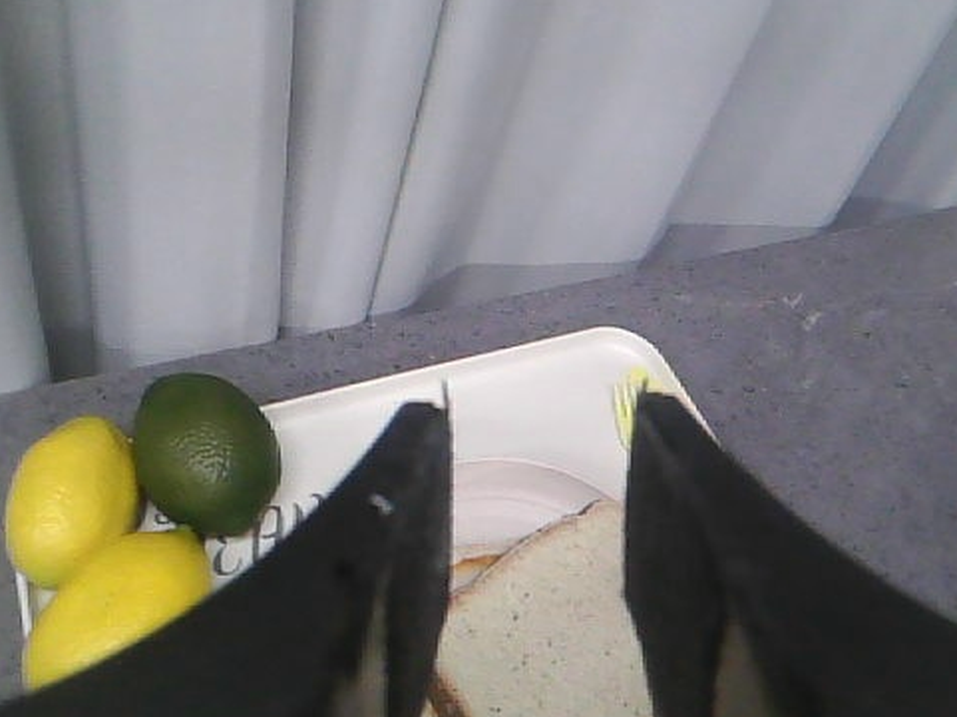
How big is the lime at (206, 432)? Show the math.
True span ≈ 7.9 cm
Opposite edges: (206, 375), (206, 534)
Apparent span = 534 − 375 = 159 px
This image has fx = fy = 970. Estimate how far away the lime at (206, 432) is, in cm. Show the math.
Distance = focal length × true span ÷ apparent span = 970 × 7.9 ÷ 159 = 48.2 cm
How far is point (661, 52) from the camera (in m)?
0.594
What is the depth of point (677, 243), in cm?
79.9
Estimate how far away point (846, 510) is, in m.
0.594
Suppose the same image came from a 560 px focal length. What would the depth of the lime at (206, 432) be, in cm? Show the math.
Distance = focal length × true span ÷ apparent span = 560 × 7.9 ÷ 159 = 27.8 cm
